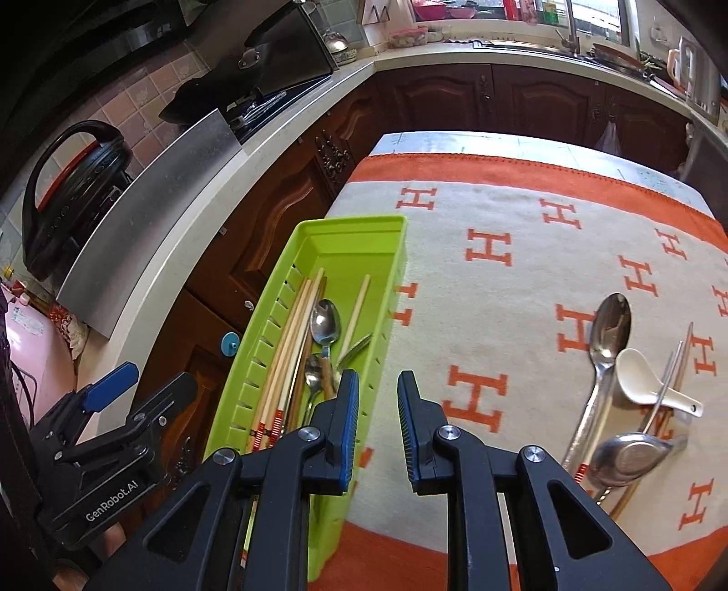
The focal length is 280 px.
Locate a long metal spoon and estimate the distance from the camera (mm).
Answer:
(610, 328), 166 mm

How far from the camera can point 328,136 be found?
510 millimetres

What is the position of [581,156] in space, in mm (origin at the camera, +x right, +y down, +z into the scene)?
(332, -253, 306)

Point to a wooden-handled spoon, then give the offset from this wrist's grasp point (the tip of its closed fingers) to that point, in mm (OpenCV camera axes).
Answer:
(326,318), offset (-46, -31, 116)

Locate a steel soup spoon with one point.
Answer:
(627,454)

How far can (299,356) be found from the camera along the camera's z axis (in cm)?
24.2

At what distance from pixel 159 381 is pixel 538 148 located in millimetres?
637

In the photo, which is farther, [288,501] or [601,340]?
[601,340]

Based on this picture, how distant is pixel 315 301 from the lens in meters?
0.27

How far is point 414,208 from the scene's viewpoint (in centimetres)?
31.2

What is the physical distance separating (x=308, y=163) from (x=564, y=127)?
78.6 centimetres

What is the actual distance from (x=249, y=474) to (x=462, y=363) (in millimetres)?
179

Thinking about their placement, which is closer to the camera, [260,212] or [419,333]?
[419,333]

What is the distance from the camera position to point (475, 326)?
0.22 meters

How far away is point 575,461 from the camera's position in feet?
0.47

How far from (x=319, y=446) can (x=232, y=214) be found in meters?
0.37

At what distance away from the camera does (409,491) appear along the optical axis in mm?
169

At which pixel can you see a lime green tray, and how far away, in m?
(350,223), 0.264 m

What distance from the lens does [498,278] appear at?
238 mm

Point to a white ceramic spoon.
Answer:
(642,377)

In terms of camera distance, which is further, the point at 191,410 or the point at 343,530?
the point at 191,410

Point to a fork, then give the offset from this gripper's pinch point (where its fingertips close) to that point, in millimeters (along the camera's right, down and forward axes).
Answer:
(355, 348), offset (-19, -7, 100)

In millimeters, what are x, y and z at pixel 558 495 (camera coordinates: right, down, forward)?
(49, 50, 51)
